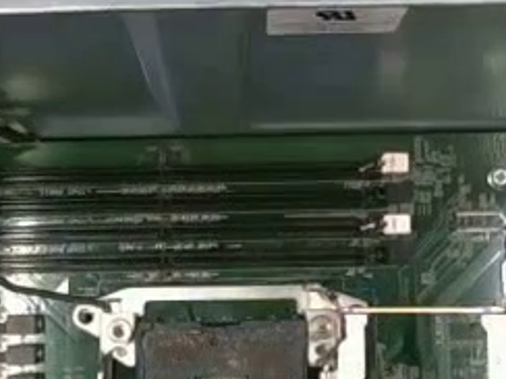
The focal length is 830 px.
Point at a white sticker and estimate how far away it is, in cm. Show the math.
Location: (289, 25)
Edges: (268, 20), (401, 20)
Size in the image = 401 - 268 = 133 px
Actual size ~ 3.0 cm
Depth = focal length * actual size / size in the image = 830 * 3.0 / 133 = 18.7 cm
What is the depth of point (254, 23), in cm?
18.4
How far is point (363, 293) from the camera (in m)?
0.288
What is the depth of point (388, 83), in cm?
23.6
